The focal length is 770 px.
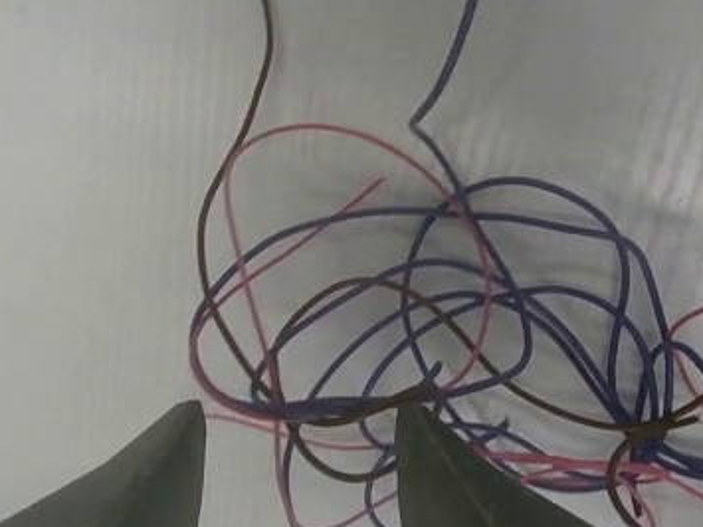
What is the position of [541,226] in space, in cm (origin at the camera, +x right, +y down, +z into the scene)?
(4.8, -0.9, 20.0)

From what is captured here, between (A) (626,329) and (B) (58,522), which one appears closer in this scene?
(B) (58,522)

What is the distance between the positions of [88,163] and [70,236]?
0.023 metres

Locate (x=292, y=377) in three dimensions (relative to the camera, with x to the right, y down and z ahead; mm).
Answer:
(-17, 33, 223)

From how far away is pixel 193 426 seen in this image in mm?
130

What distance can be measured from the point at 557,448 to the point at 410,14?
0.119 metres

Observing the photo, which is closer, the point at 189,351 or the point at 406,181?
the point at 406,181

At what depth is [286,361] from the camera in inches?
8.78

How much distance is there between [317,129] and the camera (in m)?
0.211

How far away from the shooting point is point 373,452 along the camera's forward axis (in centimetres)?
22.1

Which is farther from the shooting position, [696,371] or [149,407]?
[149,407]

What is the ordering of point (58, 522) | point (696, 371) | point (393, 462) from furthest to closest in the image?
point (393, 462) → point (696, 371) → point (58, 522)

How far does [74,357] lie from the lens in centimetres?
24.0

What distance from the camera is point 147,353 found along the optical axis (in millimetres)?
233

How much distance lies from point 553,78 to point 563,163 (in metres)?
0.021

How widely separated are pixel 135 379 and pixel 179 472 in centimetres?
12.6

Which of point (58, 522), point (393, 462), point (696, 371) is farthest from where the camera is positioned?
point (393, 462)

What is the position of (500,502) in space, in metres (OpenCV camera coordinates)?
(0.018, 0.029, 0.094)

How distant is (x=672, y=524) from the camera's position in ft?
0.669

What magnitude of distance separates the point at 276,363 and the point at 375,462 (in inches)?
1.60

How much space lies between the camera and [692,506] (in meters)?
0.202

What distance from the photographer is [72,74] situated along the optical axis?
22.6 centimetres
